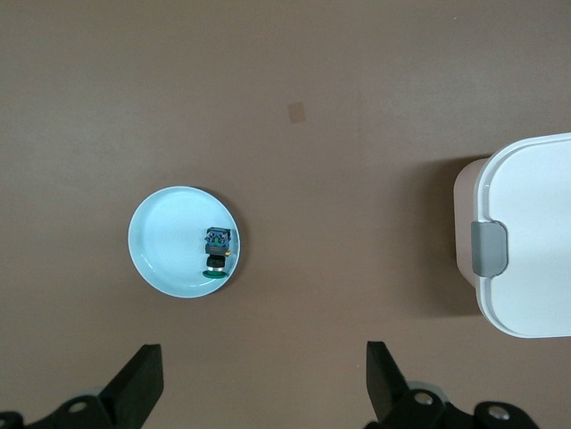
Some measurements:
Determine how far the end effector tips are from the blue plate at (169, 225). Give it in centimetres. Distance is 44.8 centimeters.
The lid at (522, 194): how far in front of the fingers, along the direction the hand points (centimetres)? It's 22.3 centimeters.
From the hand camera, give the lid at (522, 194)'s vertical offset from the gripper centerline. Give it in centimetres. Offset is 7.0 centimeters up.
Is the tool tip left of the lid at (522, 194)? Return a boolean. true
